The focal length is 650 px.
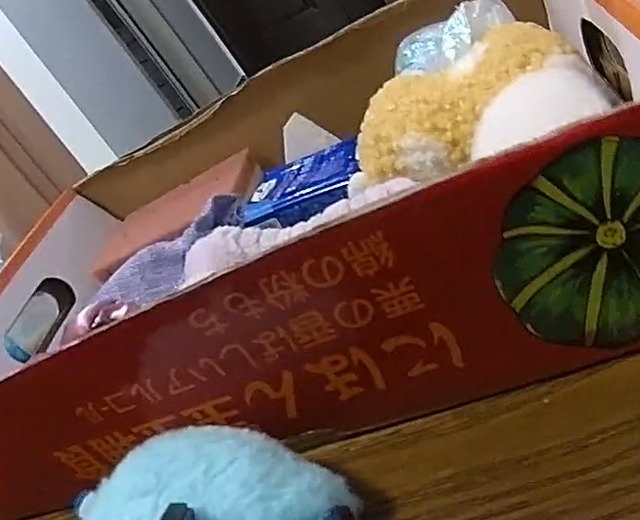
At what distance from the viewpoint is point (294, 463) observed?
0.148 metres

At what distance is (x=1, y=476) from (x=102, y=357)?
103 mm

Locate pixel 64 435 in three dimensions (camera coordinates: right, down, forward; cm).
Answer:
(-8.9, 6.0, 20.8)

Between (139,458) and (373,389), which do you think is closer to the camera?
(139,458)

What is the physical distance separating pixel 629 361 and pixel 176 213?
26.1 centimetres

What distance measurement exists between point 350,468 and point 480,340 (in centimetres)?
5.6

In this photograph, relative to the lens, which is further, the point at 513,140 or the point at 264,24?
the point at 264,24

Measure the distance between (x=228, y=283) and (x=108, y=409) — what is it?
0.070 m

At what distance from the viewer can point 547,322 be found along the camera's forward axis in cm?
15.8

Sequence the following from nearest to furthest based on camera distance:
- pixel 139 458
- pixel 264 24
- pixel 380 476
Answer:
pixel 139 458, pixel 380 476, pixel 264 24

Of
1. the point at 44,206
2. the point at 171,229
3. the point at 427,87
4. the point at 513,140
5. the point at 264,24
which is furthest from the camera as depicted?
the point at 264,24

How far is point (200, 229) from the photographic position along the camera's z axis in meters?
0.261

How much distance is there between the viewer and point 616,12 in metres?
0.185

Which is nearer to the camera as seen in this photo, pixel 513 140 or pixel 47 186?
pixel 513 140

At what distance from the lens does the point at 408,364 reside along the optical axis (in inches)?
6.74

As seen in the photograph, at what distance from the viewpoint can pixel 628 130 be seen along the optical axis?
0.127 metres

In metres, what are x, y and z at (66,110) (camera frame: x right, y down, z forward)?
(-1.075, -0.682, 2.627)

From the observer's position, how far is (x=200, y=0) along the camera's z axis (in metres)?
4.438

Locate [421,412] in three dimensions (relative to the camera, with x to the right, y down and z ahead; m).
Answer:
(0.030, 0.044, 0.184)

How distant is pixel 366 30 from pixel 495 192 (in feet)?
0.737

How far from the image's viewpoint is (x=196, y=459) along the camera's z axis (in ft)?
0.485

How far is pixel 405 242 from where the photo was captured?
0.149 m

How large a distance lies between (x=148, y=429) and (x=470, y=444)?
102 millimetres
